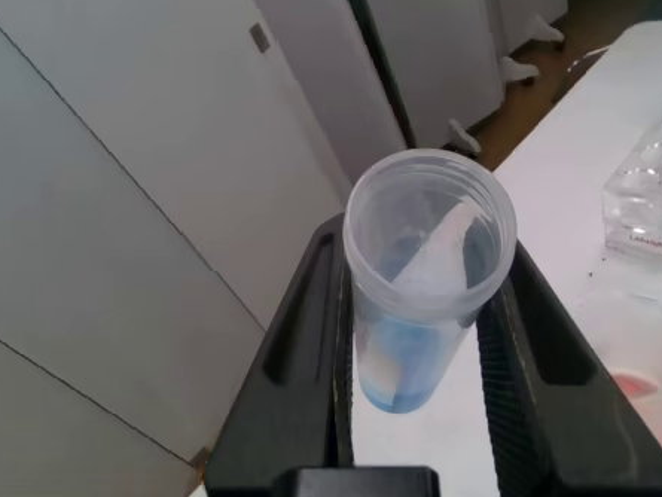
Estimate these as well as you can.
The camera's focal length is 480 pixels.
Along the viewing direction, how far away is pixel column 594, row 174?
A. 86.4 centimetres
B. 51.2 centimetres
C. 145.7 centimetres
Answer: B. 51.2 centimetres
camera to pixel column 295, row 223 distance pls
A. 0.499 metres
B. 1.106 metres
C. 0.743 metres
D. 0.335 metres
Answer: B. 1.106 metres
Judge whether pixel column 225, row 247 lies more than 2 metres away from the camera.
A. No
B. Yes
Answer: A. No
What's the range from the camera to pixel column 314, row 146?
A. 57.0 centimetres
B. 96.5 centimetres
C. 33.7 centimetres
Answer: B. 96.5 centimetres
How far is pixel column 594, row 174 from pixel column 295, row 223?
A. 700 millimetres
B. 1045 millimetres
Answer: A. 700 millimetres
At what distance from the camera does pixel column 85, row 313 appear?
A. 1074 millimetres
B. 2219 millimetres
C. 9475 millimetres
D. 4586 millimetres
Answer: A. 1074 millimetres
